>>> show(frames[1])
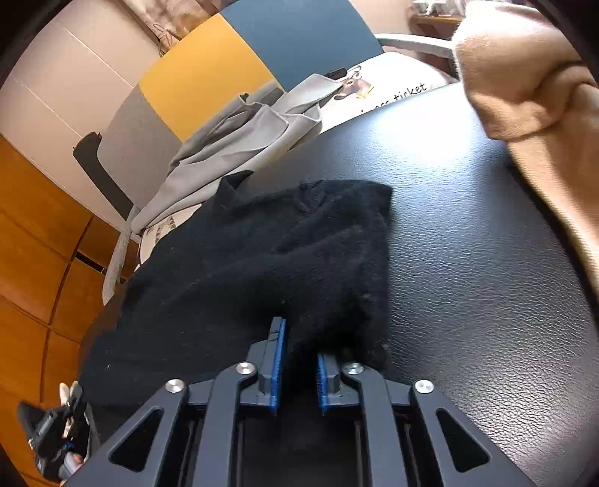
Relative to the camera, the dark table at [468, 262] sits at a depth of 107 millimeters.
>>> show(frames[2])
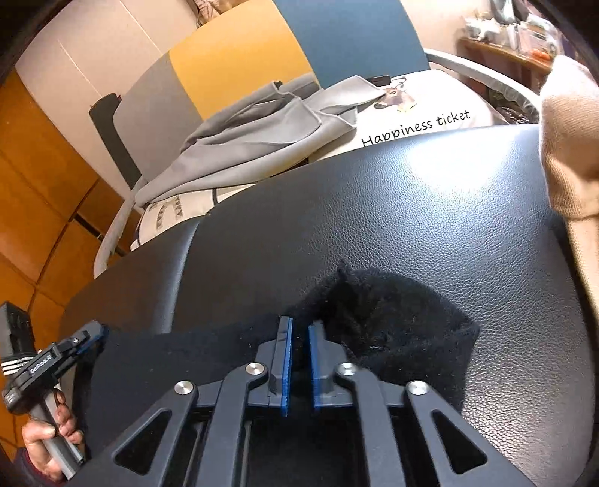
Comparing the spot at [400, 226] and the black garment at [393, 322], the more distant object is the spot at [400, 226].
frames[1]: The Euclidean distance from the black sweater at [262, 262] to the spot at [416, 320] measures 102 millimeters.
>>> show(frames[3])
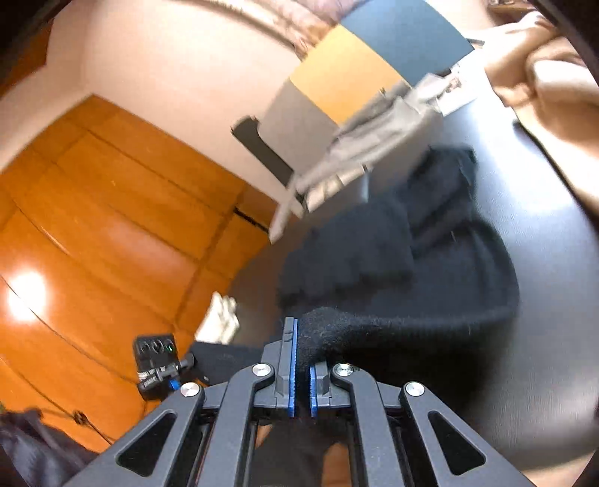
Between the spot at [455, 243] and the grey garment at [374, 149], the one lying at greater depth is the grey garment at [374, 149].
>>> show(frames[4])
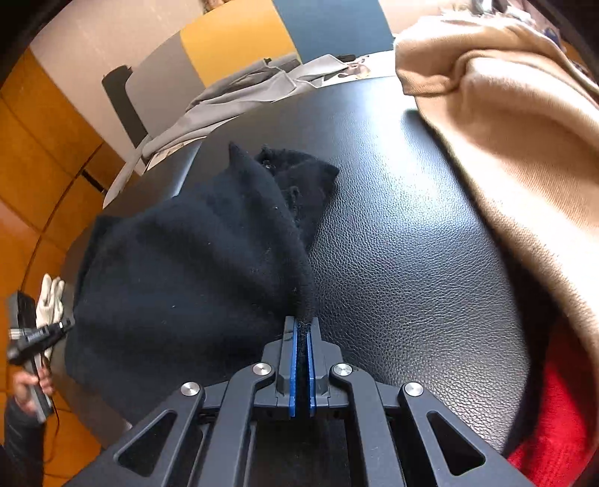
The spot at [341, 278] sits 148 millimeters from the camera.
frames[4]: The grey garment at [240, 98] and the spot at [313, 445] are 846 millimeters apart.
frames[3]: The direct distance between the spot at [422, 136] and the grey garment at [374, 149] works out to 367 millimeters.
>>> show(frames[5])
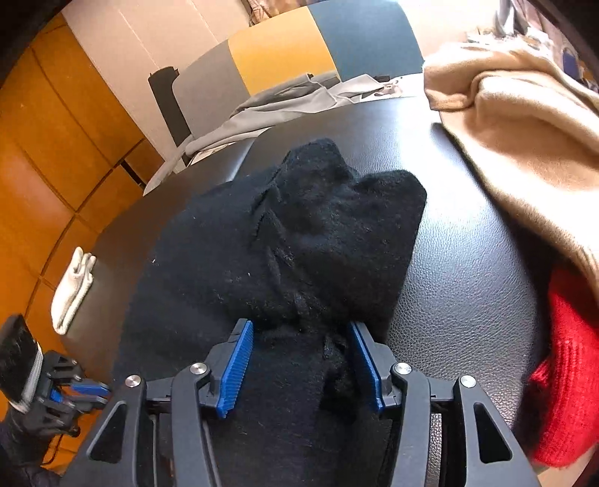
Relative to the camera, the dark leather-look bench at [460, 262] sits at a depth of 138 millimeters.
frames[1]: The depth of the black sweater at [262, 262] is 151 millimeters.
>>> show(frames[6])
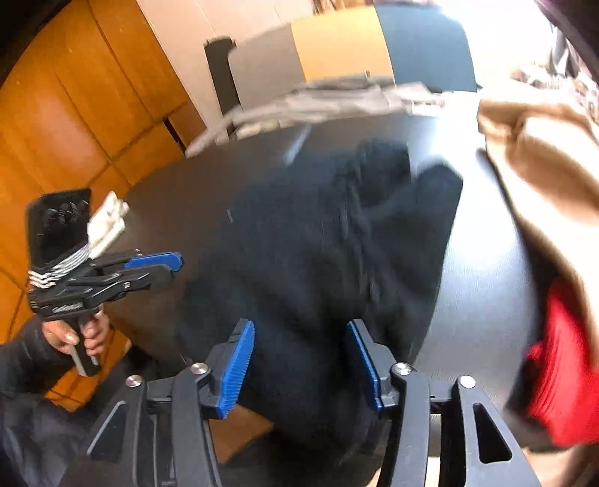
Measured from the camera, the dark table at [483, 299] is 147 millimeters away.
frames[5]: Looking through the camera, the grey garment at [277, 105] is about 702 millimeters away.
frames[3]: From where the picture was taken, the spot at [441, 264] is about 210 millimeters away.
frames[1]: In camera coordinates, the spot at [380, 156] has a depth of 179 millimeters.
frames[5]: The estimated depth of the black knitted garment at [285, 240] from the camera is 124 millimeters.
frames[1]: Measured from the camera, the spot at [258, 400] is 66 millimeters away.
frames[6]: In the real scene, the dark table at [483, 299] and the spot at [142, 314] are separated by 411 millimeters, point to point.
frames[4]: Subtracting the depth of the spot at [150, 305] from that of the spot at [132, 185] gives 310 millimeters.
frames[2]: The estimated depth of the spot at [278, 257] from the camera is 176 millimeters.
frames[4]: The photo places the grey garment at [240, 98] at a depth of 602 millimeters.
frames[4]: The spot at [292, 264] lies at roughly 132 millimeters from the camera.
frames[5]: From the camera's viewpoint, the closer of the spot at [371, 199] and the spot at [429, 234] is the spot at [371, 199].
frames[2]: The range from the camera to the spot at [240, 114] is 506 millimeters.
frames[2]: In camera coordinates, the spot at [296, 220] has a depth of 191 millimeters.
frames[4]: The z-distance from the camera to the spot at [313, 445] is 100 millimeters.
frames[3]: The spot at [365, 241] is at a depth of 325 millimeters.
